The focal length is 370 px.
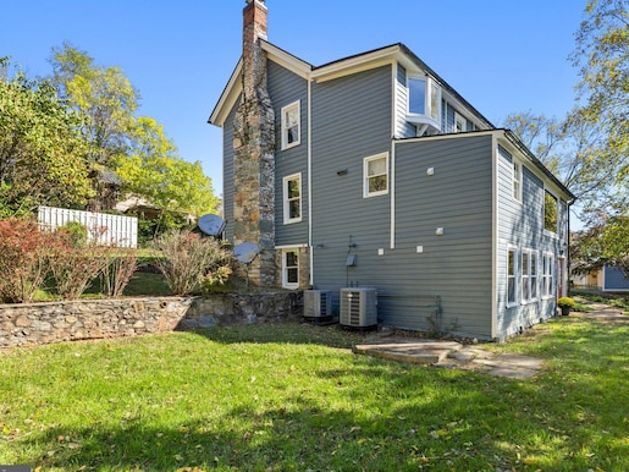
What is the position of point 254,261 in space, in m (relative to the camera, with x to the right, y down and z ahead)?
(-2.07, 0.87, 13.27)

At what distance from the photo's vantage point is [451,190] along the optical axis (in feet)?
31.0

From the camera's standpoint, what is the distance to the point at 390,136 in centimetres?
1076

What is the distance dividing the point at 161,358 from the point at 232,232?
28.9ft

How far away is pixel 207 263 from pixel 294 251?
3823 millimetres

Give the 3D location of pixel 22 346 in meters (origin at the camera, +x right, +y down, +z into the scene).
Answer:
(-5.40, 2.05, 7.30)

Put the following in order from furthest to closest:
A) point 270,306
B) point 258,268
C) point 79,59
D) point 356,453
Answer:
point 79,59 > point 258,268 > point 270,306 > point 356,453

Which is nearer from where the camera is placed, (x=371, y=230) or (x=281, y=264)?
(x=371, y=230)

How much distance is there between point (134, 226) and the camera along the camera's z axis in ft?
50.8

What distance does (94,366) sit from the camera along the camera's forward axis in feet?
20.2

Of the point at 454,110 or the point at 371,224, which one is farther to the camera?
the point at 454,110

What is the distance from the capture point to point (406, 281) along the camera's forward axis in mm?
10211

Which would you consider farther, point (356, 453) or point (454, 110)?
point (454, 110)

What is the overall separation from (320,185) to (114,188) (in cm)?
1900

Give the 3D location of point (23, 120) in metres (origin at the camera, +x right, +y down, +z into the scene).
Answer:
(-7.68, -3.08, 10.36)

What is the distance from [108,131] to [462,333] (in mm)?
24629

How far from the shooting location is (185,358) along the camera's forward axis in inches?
264

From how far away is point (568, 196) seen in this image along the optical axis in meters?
15.8

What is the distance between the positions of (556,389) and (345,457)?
364 centimetres

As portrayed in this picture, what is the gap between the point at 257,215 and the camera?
13.5m

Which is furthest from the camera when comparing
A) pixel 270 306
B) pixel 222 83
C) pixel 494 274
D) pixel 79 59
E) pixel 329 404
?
pixel 79 59

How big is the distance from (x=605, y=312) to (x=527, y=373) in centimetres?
1280

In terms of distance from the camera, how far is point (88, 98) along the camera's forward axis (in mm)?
23865
